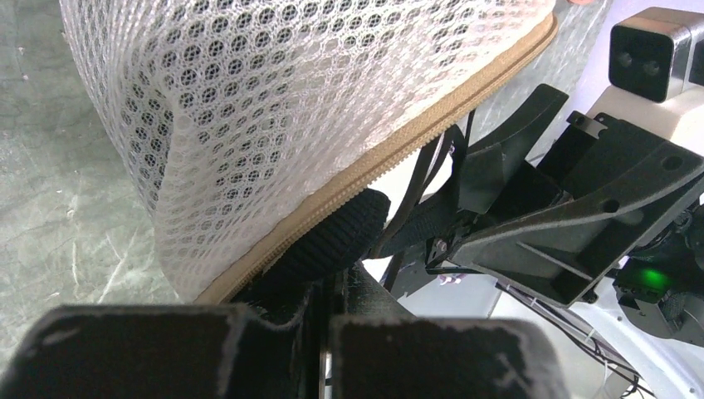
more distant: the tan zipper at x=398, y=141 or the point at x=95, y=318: the tan zipper at x=398, y=141
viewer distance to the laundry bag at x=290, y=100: 0.080 meters
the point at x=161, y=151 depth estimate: 0.091 meters
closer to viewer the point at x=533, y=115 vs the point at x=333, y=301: the point at x=333, y=301
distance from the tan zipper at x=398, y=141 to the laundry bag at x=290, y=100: 0.026 meters
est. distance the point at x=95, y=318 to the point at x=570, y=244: 0.219 meters
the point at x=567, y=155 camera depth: 0.239 meters
